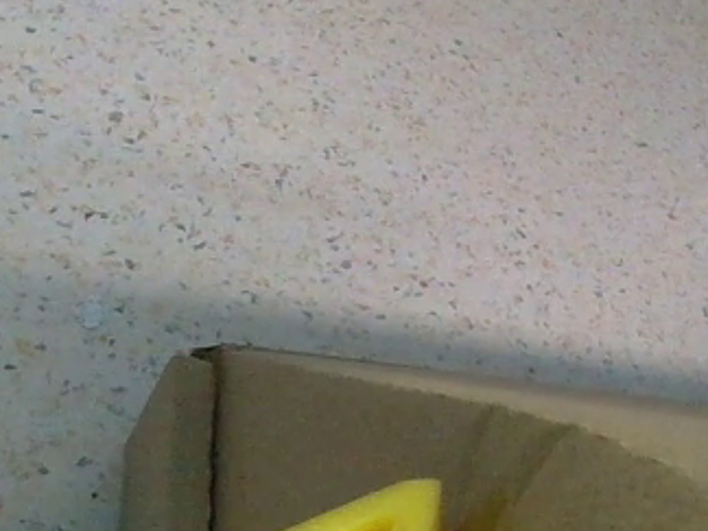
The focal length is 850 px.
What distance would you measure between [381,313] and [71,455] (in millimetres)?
104

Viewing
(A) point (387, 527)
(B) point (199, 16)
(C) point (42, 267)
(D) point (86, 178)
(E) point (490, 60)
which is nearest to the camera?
(A) point (387, 527)

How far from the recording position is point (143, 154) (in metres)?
0.275

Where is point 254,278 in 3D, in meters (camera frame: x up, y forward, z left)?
(-0.004, 0.267, 0.029)

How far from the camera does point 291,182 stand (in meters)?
0.295

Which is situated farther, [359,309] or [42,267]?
[359,309]

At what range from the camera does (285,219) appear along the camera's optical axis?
28.5 cm

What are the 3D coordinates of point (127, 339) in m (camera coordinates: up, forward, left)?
(-0.020, 0.239, 0.059)

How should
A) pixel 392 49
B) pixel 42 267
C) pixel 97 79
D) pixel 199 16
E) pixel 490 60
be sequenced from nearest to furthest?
pixel 42 267 < pixel 97 79 < pixel 199 16 < pixel 392 49 < pixel 490 60

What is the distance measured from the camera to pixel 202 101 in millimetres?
298

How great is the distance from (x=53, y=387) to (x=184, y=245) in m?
0.058

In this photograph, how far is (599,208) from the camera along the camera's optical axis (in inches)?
14.41

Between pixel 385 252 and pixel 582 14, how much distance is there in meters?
0.239

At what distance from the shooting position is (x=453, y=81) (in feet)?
1.206

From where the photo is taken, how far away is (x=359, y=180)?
0.310 meters

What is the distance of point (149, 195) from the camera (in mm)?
267

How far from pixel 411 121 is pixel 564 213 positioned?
0.076 metres

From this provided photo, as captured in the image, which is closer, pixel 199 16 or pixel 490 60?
pixel 199 16

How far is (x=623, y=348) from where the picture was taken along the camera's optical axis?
0.323m

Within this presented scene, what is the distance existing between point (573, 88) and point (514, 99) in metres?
0.047

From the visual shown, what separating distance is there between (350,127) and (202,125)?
5.8cm

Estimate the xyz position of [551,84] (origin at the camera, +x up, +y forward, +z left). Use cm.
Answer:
(8.8, 40.3, -9.6)
